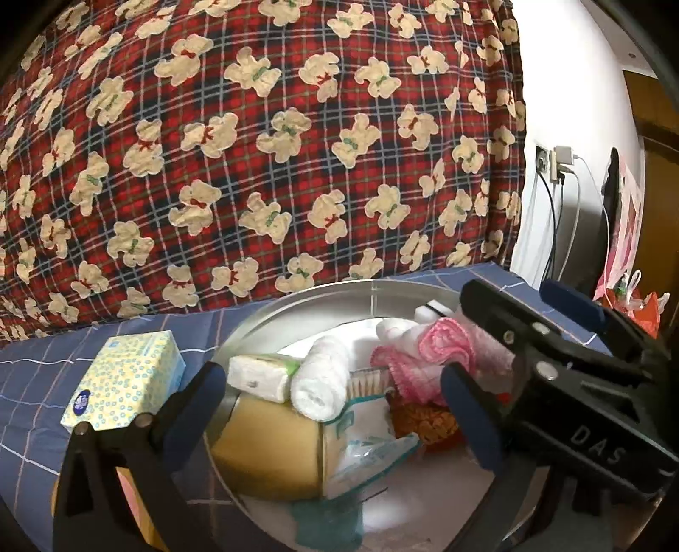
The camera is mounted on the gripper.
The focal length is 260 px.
- How far back from the lens is the red plaid bear blanket at 263,149, in inches? Leave out the unit.
= 11.5
- The yellow sponge at 272,454 closer than 10 inches to the lens?
= Yes
- What distance is the rolled white towel at 323,382 from the camera at, in inches? Leave out the unit.
= 5.7
- depth of the tissue pack at 259,376
(in inches) Leave out the unit.
= 6.6
- I'd like to know the distance between the red plaid bear blanket at 263,149 and the rolled white towel at 323,382. (in inches) Leave out the unit.
= 11.4
- What depth would a depth sensor at the camera report for the yellow dotted tissue box at 123,380, in inches? Leave out the unit.
= 6.2
